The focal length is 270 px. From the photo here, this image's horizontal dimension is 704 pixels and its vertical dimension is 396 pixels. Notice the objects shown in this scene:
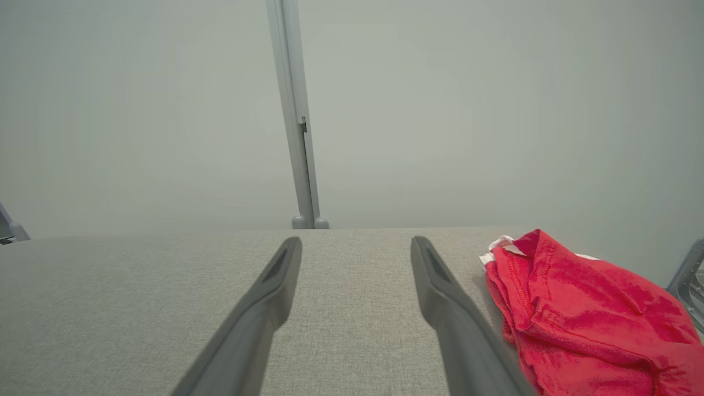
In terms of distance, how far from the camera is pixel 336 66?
57.5cm

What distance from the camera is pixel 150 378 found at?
215mm

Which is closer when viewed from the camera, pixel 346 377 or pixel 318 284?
pixel 346 377

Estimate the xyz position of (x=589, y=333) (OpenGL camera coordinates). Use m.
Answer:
(0.181, -0.086, -0.199)

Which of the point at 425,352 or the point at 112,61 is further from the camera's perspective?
the point at 112,61

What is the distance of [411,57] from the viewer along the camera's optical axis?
1.817 ft

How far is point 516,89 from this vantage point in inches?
22.11

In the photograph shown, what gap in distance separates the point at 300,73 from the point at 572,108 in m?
0.593

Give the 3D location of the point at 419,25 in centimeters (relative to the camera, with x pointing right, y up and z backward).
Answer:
(13.4, 38.3, -52.7)

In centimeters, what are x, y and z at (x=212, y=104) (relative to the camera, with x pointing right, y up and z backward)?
(-33.0, 27.6, -64.2)

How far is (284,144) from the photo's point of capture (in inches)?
26.70

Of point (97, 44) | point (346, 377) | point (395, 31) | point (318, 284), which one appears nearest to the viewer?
point (346, 377)

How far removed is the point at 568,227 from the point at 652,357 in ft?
2.049

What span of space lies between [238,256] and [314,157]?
1.212 ft

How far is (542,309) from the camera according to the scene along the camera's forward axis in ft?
0.686

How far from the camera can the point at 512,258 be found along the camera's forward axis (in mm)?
276

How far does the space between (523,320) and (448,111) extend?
50.2 centimetres

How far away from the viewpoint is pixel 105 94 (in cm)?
64.2

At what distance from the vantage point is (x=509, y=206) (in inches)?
27.00

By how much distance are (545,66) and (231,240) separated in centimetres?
68.5

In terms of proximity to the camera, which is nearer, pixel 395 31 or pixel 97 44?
pixel 395 31

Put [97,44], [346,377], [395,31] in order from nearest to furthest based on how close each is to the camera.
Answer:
1. [346,377]
2. [395,31]
3. [97,44]

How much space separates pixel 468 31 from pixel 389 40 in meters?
0.154
